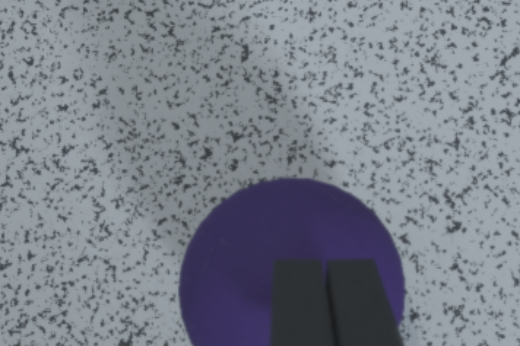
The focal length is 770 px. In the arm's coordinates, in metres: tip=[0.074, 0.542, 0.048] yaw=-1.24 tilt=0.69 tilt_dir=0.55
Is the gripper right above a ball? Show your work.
Ball: pixel (244, 267)
Where the gripper would land if lowered straight down: (328, 316)
Offset right in the image ≈ -0.013 m
Offset up in the image ≈ 0.008 m
Image right, in the arm's axes = (cos(yaw), sin(yaw)) = (cos(-1.24), sin(-1.24)) = (0.325, -0.946)
Image up, in the arm's axes = (-sin(yaw), cos(yaw)) = (0.946, 0.325)
Move = offset right × image right + offset up × image up = -0.013 × (0.325, -0.946) + 0.008 × (0.946, 0.325) = (0.003, 0.015) m
Target = tip + move = (0.074, 0.542) + (0.003, 0.015) = (0.077, 0.557) m
Distance to move = √(0.003² + 0.015²) = 0.015 m
Lined up (within 0.02 m)? 0.015 < 0.02, so yes
